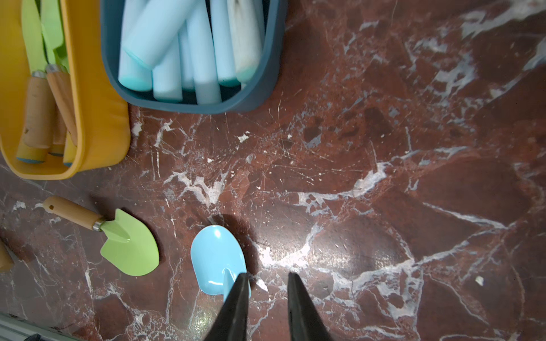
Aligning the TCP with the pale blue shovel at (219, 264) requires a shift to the left.
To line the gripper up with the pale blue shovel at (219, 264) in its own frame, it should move 0.06 meters to the left and 0.11 meters down.
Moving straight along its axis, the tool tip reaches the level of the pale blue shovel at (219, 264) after 0.10 meters.
